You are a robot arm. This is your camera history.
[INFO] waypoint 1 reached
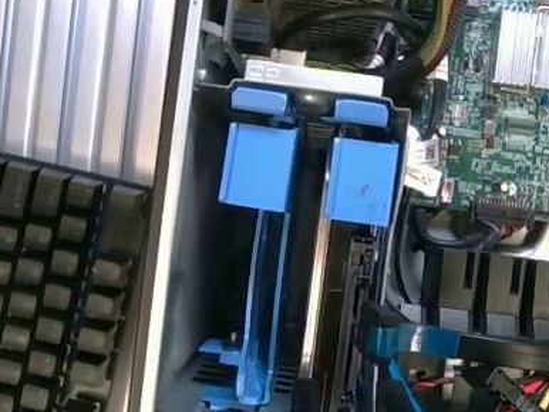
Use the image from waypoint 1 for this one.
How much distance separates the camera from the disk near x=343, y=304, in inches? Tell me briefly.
The depth is 7.2 inches.
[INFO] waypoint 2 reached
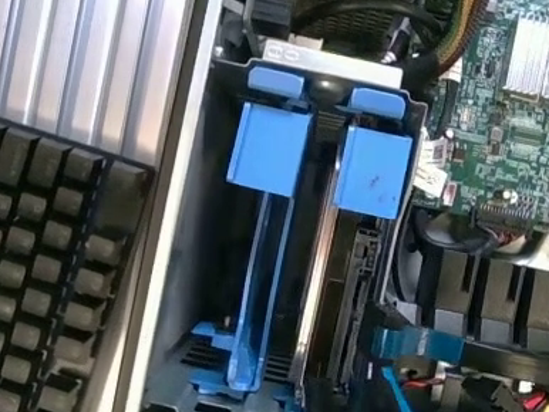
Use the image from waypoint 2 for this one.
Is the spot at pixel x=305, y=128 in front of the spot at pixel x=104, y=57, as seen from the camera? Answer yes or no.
yes
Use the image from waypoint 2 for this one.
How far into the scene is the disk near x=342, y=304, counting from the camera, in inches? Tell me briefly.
That's 7.2 inches.
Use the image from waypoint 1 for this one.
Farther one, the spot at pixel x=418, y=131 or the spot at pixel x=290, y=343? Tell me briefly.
The spot at pixel x=418, y=131 is farther.
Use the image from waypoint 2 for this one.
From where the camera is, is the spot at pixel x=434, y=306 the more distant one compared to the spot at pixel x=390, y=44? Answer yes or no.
no
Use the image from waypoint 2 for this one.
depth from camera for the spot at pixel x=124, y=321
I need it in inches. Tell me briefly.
About 12.6 inches.
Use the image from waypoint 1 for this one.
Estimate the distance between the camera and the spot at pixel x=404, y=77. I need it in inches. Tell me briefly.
Roughly 9.7 inches.
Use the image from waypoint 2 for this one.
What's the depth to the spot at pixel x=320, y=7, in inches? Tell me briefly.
Looks like 9.4 inches.
